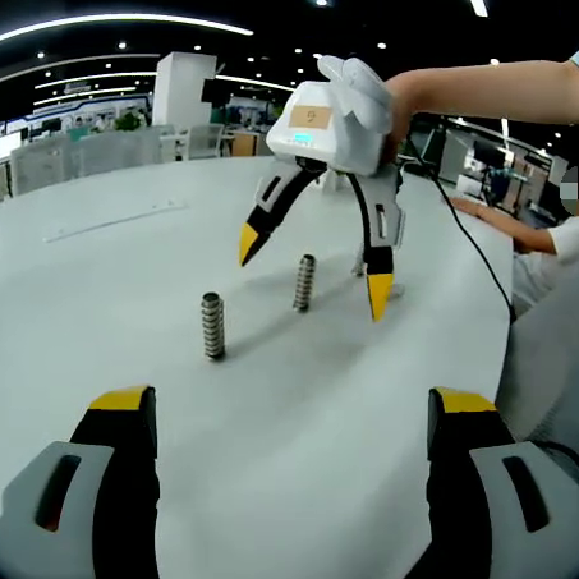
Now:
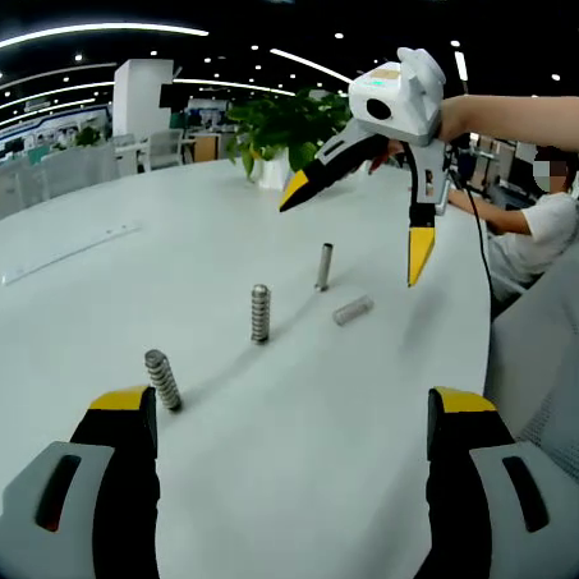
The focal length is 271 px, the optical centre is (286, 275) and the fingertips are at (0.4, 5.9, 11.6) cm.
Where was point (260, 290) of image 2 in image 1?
[307, 260]
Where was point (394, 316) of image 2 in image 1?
[419, 311]
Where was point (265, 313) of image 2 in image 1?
[310, 282]
